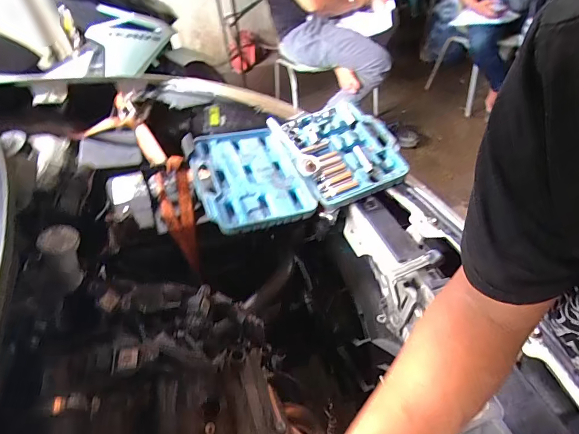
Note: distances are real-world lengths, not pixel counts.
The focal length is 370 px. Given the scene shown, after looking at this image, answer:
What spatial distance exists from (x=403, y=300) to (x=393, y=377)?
215mm

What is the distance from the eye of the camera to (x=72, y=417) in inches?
16.28

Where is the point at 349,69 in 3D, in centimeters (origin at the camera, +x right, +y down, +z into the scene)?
(31.7, -78.2, 197.5)

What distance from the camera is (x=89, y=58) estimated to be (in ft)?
5.07

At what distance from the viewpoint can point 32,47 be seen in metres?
2.14

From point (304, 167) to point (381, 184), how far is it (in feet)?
0.48

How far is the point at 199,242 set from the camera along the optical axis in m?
0.76

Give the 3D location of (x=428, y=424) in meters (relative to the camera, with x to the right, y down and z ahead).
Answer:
(0.119, 0.178, 0.319)

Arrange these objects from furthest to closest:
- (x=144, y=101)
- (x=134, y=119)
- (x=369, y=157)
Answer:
(x=144, y=101)
(x=134, y=119)
(x=369, y=157)

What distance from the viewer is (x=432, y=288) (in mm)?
564

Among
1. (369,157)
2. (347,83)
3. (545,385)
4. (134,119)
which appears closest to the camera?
(545,385)

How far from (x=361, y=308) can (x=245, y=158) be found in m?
0.36

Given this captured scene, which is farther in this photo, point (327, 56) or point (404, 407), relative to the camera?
point (327, 56)

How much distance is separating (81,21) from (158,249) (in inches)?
58.89

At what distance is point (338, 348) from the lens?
2.554ft

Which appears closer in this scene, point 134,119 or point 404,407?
point 404,407

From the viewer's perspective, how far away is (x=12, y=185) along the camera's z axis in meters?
0.57

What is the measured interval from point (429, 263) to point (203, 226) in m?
0.42

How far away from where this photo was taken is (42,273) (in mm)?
575

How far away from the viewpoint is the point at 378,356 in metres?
0.67

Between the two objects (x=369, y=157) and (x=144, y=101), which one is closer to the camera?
(x=369, y=157)

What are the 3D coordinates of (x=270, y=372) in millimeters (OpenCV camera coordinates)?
(-33, 263, 632)

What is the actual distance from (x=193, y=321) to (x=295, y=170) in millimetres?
342
